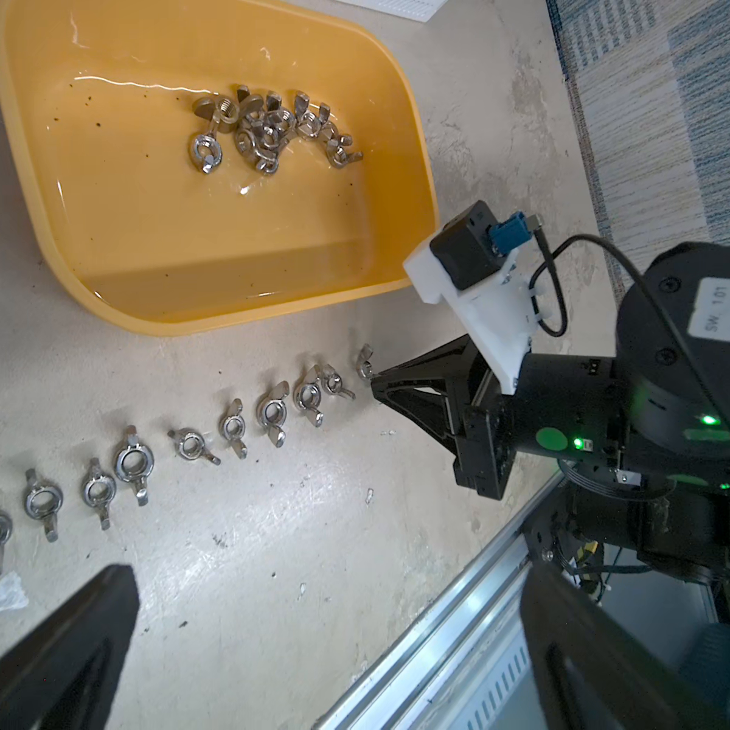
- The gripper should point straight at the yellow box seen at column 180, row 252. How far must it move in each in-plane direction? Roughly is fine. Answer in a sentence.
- Lining up the fingers on the yellow box seen at column 180, row 252 means moving them 0.10 m to the left and 0.03 m up.
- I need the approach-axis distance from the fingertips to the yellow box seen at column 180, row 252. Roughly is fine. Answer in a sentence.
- Depth-wise, along the approach, the yellow box seen at column 180, row 252 lies in front of the fingers by 0.19 m.
